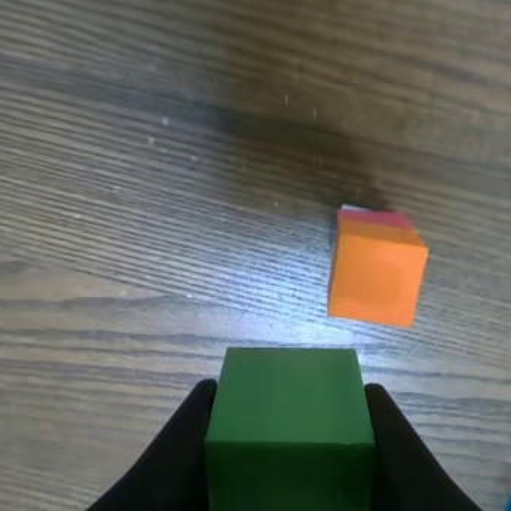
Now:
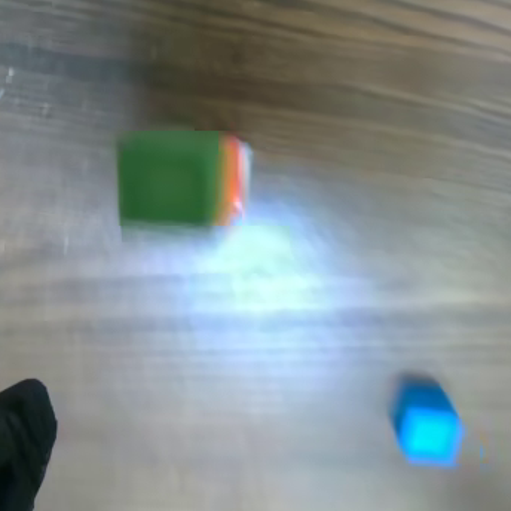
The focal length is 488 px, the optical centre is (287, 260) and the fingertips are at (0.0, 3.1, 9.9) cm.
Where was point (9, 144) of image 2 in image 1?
[150, 192]
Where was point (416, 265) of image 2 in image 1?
out of view
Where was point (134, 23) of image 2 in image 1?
[299, 83]
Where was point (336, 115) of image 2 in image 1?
[492, 194]
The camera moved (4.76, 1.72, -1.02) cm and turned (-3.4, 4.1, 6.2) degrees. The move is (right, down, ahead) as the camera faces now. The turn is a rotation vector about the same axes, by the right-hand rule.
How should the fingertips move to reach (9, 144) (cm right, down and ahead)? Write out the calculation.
Match in image 1: (150, 192)
Lens distortion: small
With the camera's turn undone = (150, 192) rotated by (3.4, -4.1, -6.2) degrees = (102, 178)
Disparity in x = 102 - 9 = 93 px
Pixels from centre = 102 - 287 = -185 px
Depth = (focal length * move right - pixels from centre * move ahead) / disparity = (488 * 4.76 - (-185) * (-1.02)) / 93 = (2322.88 - 188.7) / 93 = 2134.18 / 93 = 22.9 cm
Right of the camera = (x - centre x) * depth / focal length = (9 - 287) * 22.9 / 488 = -13.0 cm
Down from the camera = (y - centre y) * depth / focal length = (144 - 260) * 22.9 / 488 = -5.4 cm
From the fingertips = (right, down, depth) - fingertips = (-13.0, -5.4, 22.9) - (0.0, 3.1, 9.9) = (-13.0, -8.5, 13.0) cm
Between the fingers? no
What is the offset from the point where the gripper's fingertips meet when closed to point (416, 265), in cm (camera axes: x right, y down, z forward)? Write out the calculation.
Match in image 1: out of view, so can't triangulate
Depth ≈ 24.9 cm
Right of the camera = (x - centre x) * depth / focal length = (416 - 287) * 24.9 / 488 = 6.6 cm
Down from the camera = (y - centre y) * depth / focal length = (265 - 260) * 24.9 / 488 = 0.3 cm
From the fingertips = (right, down, depth) - fingertips = (6.6, 0.3, 24.9) - (0.0, 3.1, 9.9) = (6.6, -2.8, 15.0) cm
Between the fingers? no
